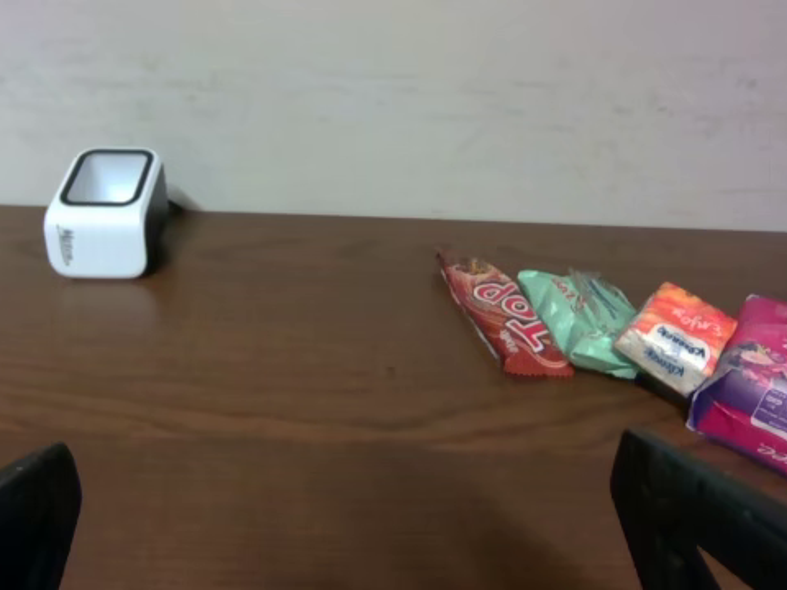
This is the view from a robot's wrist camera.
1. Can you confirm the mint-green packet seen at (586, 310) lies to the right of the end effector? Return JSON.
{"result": true}
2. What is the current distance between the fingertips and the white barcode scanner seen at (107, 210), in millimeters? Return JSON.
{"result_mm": 424}
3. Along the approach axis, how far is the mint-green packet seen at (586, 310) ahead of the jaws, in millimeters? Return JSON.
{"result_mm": 288}
